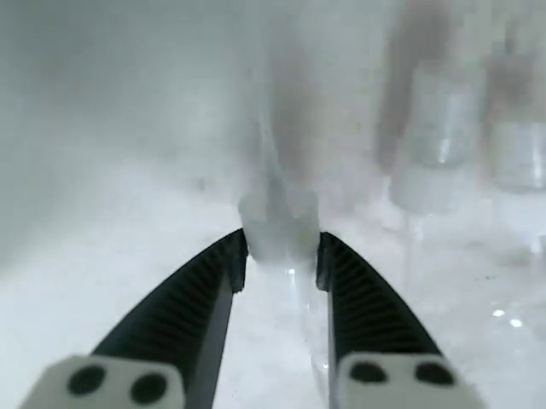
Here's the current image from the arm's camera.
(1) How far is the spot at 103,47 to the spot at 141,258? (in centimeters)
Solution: Best guess: 7.7 centimeters.
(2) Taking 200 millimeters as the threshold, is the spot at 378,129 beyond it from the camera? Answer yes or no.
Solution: No.
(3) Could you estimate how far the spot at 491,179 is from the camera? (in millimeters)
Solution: Maybe 150 millimeters.
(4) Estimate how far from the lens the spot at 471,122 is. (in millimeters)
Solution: 134 millimeters.
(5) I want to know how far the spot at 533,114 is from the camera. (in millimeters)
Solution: The spot at 533,114 sits about 136 millimeters away.
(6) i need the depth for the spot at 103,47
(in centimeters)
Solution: I'd estimate 11.3 centimeters.
